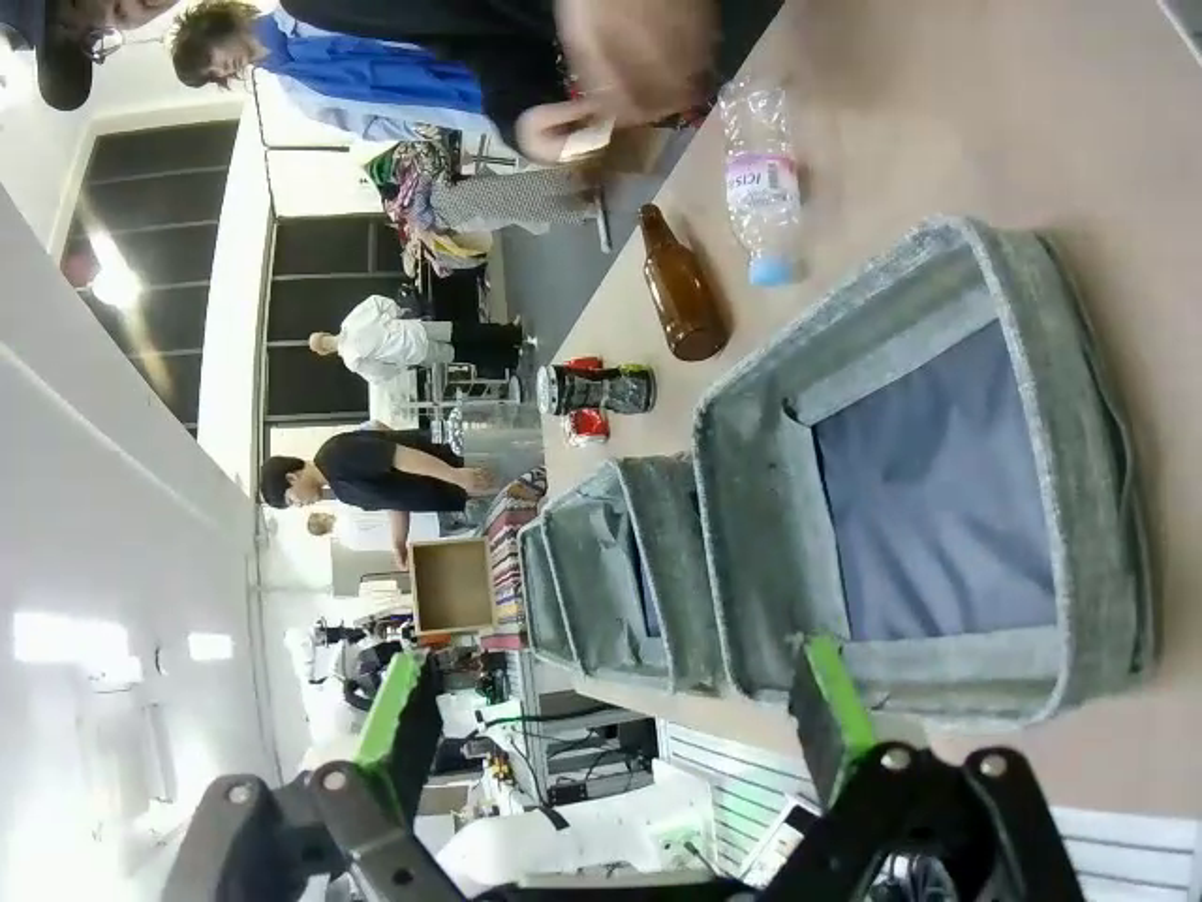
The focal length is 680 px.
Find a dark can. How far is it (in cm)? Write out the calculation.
Location: (596, 388)
Edge pixels: (536, 390), (656, 390)
Size in the image = 656 - 536 = 120 px
Actual size ≈ 13.7 cm
Distance = focal length * actual size / size in the image = 680 * 13.7 / 120 = 77.6 cm
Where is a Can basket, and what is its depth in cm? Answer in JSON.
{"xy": [750, 525], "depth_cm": 49.3}
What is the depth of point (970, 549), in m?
0.344
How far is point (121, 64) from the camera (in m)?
3.417
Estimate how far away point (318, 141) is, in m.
4.564
